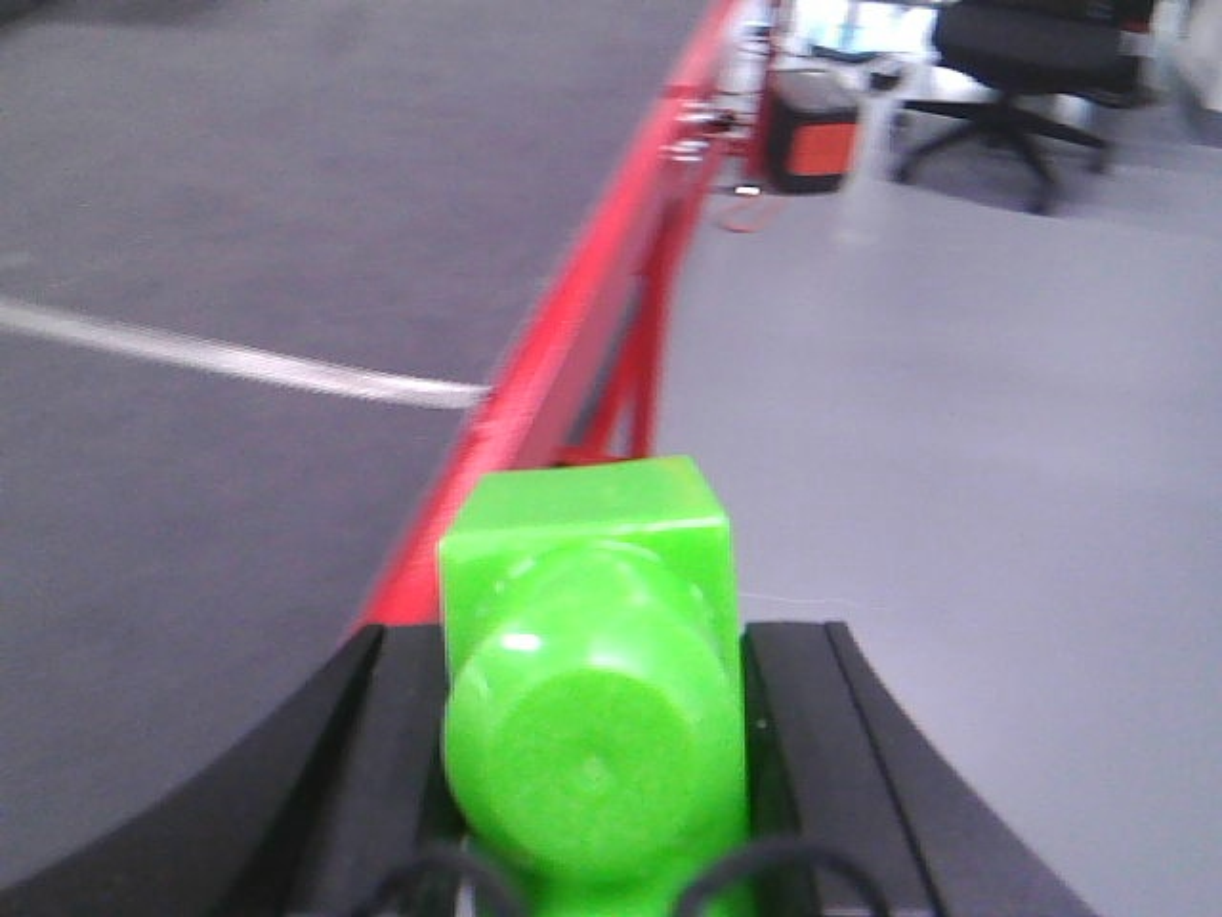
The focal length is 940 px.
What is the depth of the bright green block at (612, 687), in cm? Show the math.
Actual size ≈ 3.0 cm
Endpoints: (447, 692), (743, 684)
Size in the image = √((743 − 447)² + (692 − 684)²) = 296 px
Distance = focal length × actual size / size in the image = 940 × 3.0 / 296 = 9.5 cm
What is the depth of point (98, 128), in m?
1.016
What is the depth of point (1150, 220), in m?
2.594
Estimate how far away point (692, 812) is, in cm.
9.1
